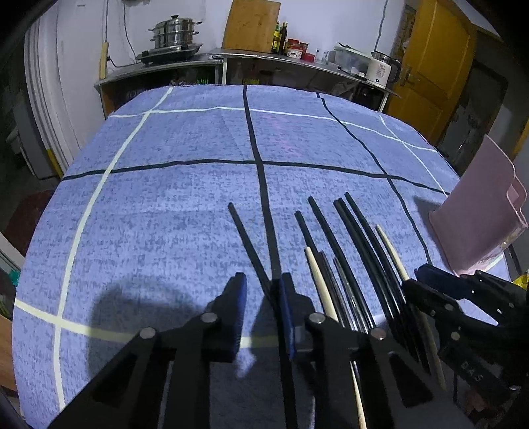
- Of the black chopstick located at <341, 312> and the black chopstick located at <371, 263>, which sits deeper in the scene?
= black chopstick located at <371, 263>
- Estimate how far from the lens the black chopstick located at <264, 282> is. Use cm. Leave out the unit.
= 12.8
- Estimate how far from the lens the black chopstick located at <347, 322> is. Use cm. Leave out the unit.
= 11.6
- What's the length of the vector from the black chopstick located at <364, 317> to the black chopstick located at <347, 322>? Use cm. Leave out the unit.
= 1.5
